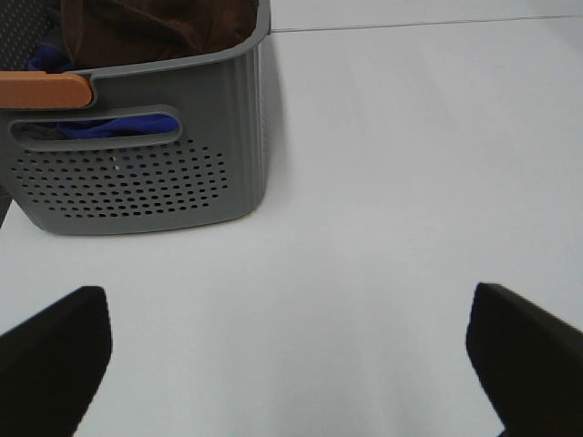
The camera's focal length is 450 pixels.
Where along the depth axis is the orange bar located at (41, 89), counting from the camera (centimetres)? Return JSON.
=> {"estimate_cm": 29.5}
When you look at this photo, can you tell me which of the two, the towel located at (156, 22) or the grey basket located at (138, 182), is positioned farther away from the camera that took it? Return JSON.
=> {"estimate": "towel"}
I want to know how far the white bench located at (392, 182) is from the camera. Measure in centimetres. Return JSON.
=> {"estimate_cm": 48.4}
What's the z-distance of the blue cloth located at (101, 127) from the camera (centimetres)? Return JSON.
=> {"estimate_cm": 35.1}
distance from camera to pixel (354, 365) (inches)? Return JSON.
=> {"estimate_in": 14.1}
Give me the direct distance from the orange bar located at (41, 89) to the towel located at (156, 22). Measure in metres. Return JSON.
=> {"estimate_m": 0.230}
